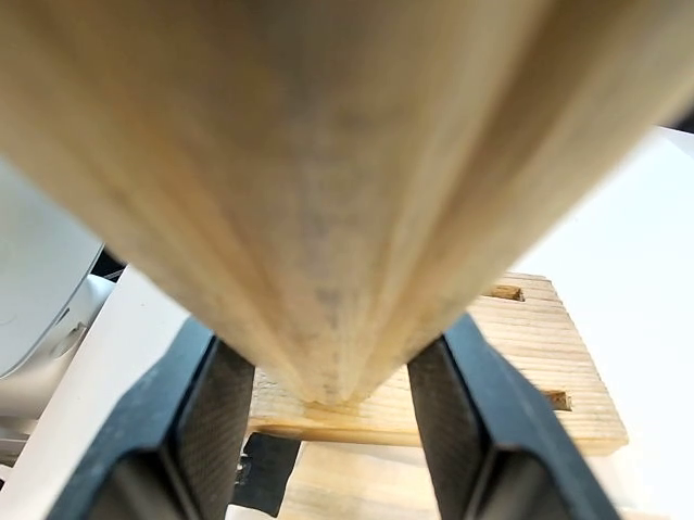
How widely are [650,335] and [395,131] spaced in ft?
1.070

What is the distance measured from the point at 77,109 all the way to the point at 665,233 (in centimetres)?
47.5

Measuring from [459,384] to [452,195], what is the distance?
0.036 m

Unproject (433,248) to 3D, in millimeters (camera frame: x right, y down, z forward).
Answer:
(13, -2, 51)

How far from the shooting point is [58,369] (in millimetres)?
201

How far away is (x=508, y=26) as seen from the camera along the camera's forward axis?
0.127ft

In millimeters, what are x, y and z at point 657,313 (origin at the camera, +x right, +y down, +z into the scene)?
(258, 44, 275)

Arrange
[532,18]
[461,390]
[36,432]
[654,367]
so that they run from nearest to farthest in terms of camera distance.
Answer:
[532,18]
[461,390]
[36,432]
[654,367]

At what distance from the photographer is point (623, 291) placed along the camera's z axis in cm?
28.7

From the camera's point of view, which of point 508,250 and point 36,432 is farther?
point 36,432

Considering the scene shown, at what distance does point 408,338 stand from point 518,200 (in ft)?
0.114

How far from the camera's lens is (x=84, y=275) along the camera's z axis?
0.657 feet

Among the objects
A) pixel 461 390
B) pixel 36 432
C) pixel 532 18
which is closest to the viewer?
pixel 532 18

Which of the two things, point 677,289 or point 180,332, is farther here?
point 677,289

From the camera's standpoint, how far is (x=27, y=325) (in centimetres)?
16.9

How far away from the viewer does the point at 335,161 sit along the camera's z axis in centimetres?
4.2

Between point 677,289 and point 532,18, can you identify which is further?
point 677,289

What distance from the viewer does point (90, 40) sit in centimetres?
3.9

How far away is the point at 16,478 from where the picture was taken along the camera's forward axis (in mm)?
156

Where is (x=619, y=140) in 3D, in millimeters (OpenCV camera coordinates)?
(36, -16, 45)

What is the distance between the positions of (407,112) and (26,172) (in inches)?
1.97

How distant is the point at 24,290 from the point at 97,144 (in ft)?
0.657

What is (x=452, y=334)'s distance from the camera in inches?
2.74
